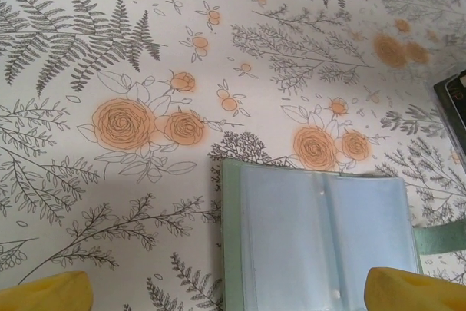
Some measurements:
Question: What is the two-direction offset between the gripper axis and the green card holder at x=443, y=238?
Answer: right by 7.0 in; down by 3.2 in

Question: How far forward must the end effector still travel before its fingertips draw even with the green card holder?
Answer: 4.9 in

